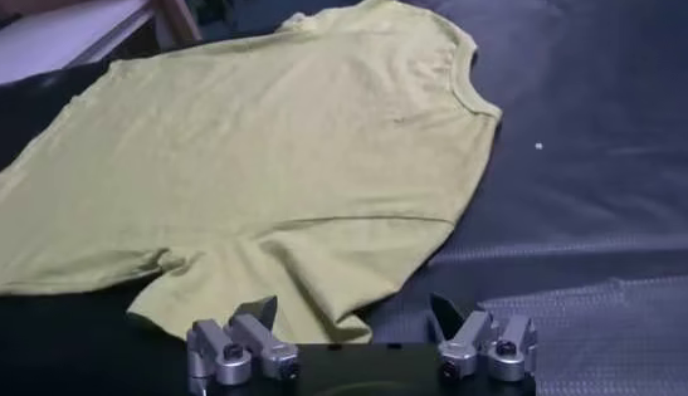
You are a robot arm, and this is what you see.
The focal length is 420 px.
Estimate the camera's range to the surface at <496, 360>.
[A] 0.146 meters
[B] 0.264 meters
[A]

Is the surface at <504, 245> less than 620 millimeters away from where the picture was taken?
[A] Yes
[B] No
[A]

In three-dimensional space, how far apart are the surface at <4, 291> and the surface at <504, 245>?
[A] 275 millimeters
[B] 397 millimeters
[B]

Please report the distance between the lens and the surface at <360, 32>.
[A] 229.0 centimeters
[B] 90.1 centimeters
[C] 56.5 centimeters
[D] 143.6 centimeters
[C]

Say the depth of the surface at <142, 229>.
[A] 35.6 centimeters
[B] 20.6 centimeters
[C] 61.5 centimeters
[A]

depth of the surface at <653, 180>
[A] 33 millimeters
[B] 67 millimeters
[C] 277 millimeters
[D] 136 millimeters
[C]

